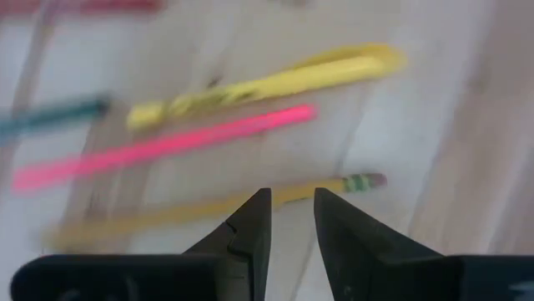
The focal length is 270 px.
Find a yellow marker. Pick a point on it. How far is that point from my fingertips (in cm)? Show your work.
Where the fingertips would meet: pixel (293, 199), depth ~ 10.9 cm
Yellow marker: pixel (345, 65), depth ~ 13.8 cm
Ahead = object depth - fingertip depth = 13.8 - 10.9 = 2.9 cm
Right of the fingertips ~ 3.0 cm
Down from the fingertips ~ -6.3 cm
Straight-line distance = sqrt(ahead**2 + right**2 + down**2) = sqrt(2.9**2 + 3.0**2 + (-6.3)**2) = 7.6 cm
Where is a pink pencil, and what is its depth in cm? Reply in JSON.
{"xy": [37, 176], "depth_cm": 14.6}
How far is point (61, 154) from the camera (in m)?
0.145
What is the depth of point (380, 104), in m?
0.140
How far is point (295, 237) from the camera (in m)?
0.144
